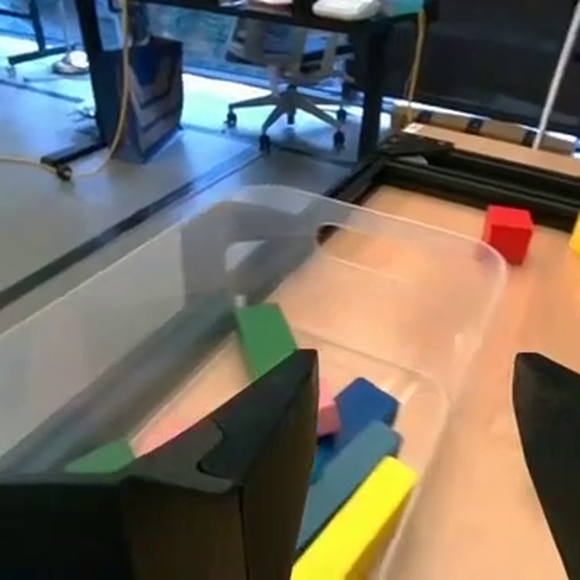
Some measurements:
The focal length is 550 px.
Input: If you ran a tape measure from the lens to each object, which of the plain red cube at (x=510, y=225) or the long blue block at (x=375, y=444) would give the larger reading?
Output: The plain red cube.
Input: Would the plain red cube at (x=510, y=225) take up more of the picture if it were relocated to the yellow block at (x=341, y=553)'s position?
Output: Yes.
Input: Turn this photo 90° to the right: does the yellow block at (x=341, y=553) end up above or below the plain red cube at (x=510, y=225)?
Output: Above.
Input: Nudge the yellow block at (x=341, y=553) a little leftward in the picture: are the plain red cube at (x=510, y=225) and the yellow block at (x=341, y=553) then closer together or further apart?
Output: Further apart.
